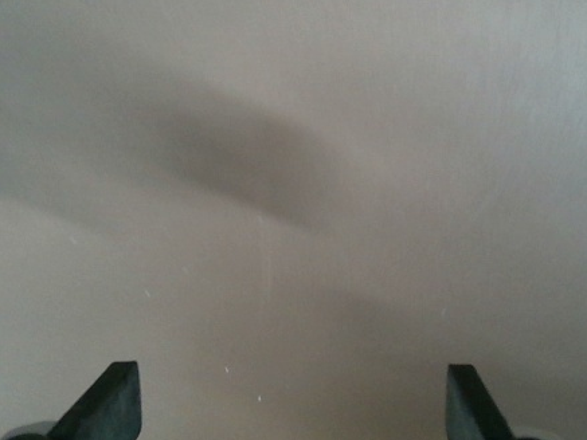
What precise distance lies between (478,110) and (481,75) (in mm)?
15

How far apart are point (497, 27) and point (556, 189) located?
0.080 metres

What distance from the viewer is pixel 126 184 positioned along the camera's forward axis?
9.25 inches

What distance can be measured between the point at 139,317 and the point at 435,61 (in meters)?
0.186

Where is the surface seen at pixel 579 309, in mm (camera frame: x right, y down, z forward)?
(145, 45, 256)

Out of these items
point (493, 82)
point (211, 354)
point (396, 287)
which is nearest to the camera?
point (493, 82)

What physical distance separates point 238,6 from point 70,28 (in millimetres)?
67

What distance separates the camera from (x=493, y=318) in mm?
260

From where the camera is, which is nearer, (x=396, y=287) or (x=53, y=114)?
(x=53, y=114)

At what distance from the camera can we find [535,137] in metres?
0.219

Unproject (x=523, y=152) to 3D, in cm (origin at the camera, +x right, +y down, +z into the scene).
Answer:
(10.1, -3.0, 22.2)

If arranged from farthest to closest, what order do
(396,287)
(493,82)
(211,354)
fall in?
(211,354) > (396,287) > (493,82)

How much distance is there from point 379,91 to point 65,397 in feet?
0.759

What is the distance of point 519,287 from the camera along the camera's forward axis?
0.252 meters

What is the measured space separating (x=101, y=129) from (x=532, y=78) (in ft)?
0.598

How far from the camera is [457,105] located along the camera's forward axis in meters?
0.214

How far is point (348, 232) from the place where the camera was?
0.242 metres

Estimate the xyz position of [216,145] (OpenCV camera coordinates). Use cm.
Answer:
(-3.3, -3.2, 22.6)

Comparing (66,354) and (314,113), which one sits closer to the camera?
(314,113)

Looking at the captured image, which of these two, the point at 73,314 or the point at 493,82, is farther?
the point at 73,314

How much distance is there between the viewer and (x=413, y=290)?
0.255 metres

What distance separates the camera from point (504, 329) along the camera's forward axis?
263 mm

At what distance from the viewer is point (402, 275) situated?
0.824 ft
